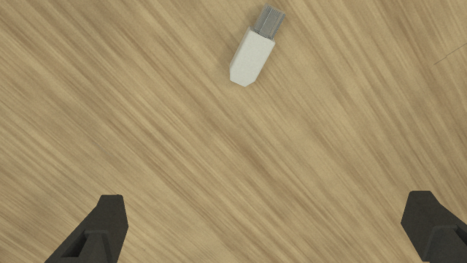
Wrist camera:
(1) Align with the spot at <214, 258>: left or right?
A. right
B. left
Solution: B. left
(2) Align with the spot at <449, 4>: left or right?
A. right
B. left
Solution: A. right
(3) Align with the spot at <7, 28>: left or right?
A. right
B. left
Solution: B. left
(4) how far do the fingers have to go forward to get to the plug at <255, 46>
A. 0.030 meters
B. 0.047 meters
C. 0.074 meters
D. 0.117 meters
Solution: D. 0.117 meters
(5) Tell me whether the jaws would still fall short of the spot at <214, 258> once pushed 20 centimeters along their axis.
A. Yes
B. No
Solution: B. No
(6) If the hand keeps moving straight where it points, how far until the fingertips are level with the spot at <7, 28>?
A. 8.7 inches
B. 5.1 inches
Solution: B. 5.1 inches
